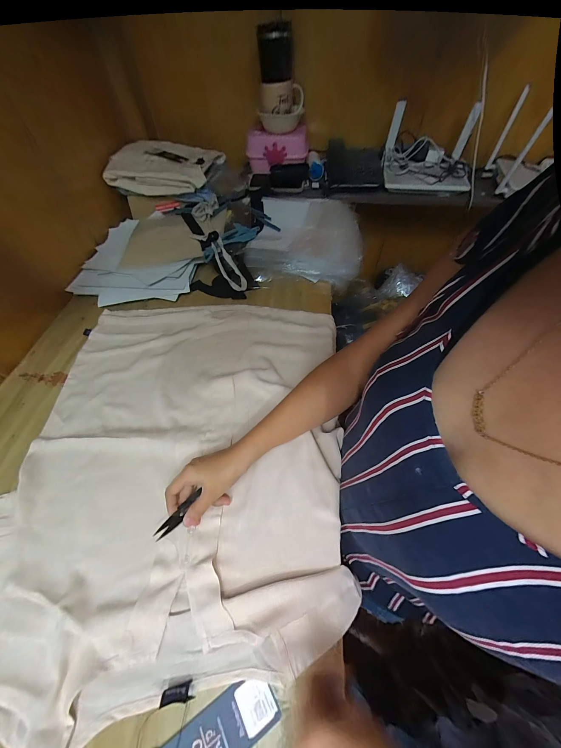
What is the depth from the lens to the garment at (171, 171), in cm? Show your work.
Opposite edges: (106, 165), (222, 165)
Actual span across the view ~ 32.5 cm
Span in the image = 222 - 106 = 116 px
Focal length ~ 260 px
Depth = focal length * actual span / span in the image = 260 * 32.5 / 116 = 72.8 cm
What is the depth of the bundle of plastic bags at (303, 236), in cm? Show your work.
Opposite edges: (244, 250), (362, 249)
Actual span across the view ~ 30.3 cm
Span in the image = sqrt((362 - 244)**2 + (250 - 249)**2) = 118 px
Depth = focal length * actual span / span in the image = 260 * 30.3 / 118 = 66.8 cm
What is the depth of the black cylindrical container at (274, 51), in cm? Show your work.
Opposite edges: (273, 20), (278, 83)
Actual span across the view ~ 15.3 cm
Span in the image = sqrt((278 - 273)**2 + (83 - 20)**2) = 63 px
Depth = focal length * actual span / span in the image = 260 * 15.3 / 63 = 63.1 cm
